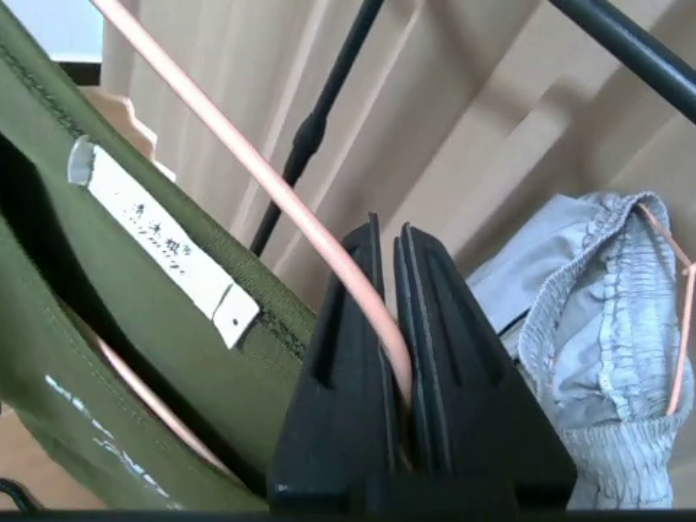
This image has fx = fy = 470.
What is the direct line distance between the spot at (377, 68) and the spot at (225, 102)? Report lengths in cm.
35.3
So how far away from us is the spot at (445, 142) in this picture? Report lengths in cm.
59.6
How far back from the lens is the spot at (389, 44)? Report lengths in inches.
26.2
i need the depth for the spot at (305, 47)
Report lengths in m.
0.797
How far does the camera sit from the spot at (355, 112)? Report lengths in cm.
76.1
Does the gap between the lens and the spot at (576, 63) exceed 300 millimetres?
yes
